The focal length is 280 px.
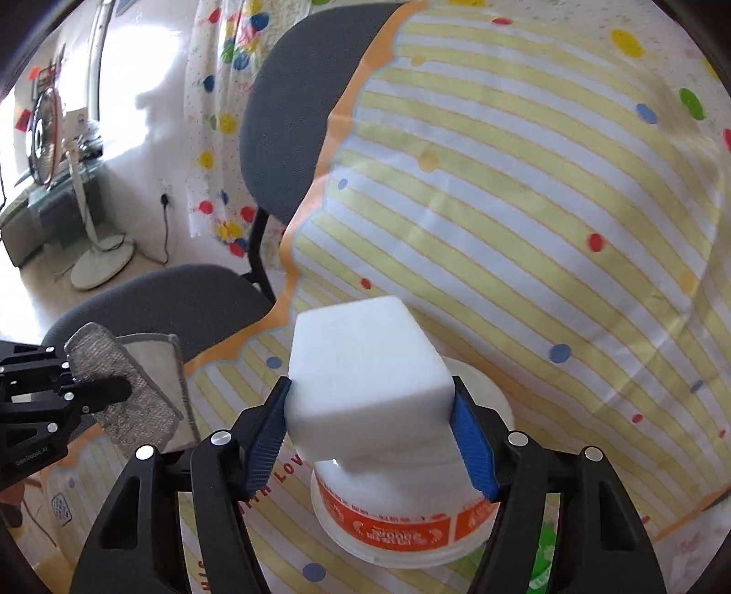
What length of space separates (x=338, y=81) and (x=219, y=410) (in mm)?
301

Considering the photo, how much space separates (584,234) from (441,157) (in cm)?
9.7

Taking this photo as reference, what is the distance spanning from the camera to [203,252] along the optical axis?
2.319ft

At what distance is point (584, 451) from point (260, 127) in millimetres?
356

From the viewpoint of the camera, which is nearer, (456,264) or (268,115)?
(456,264)

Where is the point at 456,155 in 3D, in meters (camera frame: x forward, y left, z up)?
(0.146, -0.053, 0.095)

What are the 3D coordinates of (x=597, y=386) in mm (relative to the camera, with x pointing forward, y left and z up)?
(136, -152, -50)

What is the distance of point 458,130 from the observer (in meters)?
0.14

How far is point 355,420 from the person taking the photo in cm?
9.9

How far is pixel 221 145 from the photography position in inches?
17.75

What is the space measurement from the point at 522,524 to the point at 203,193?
75.7cm

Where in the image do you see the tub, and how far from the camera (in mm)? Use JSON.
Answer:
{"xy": [402, 517], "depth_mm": 99}

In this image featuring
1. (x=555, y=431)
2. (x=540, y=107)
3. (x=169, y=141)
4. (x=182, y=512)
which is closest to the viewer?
(x=540, y=107)

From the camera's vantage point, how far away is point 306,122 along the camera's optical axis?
0.690ft

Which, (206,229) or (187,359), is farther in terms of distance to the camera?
(206,229)

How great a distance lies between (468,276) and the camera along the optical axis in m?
0.16

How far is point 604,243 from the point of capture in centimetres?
10.7

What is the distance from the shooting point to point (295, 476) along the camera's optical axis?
0.593 feet
